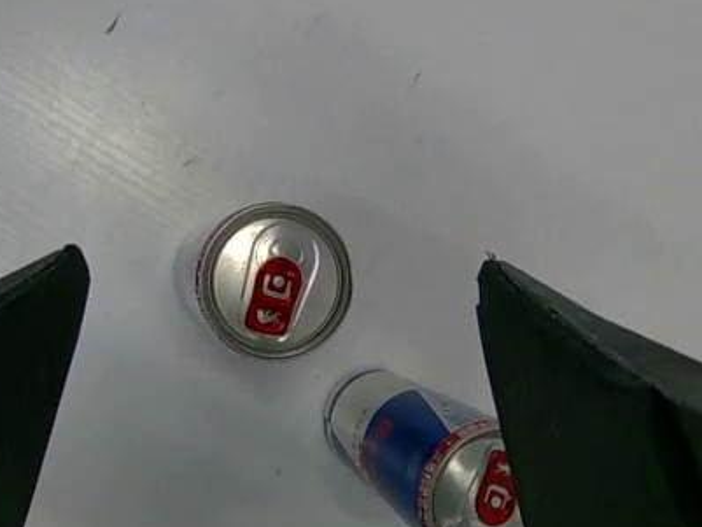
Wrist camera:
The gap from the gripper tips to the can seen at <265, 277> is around 0.07 meters.
